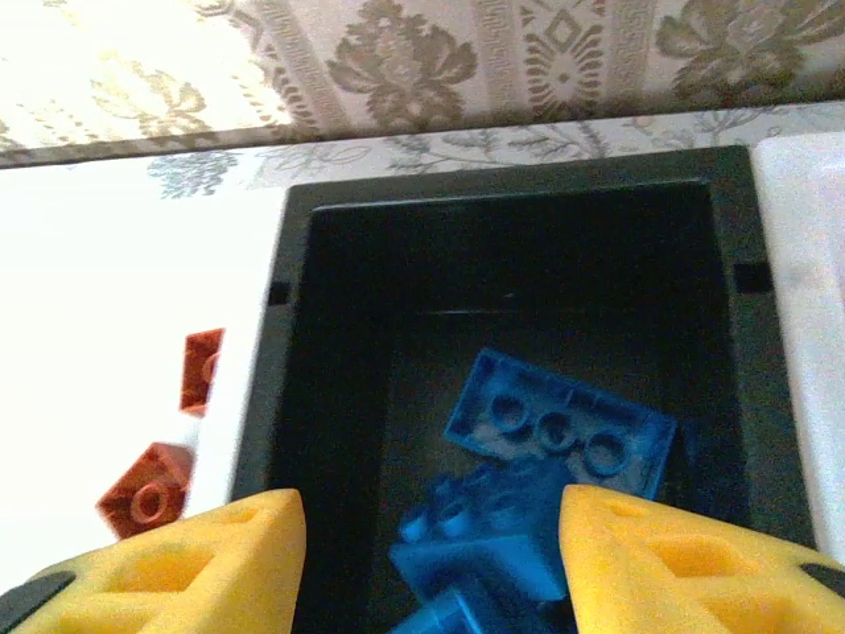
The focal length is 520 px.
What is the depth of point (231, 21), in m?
0.219
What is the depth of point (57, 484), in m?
0.227
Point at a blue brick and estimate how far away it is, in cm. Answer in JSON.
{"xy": [518, 410], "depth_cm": 16.2}
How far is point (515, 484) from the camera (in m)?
0.134
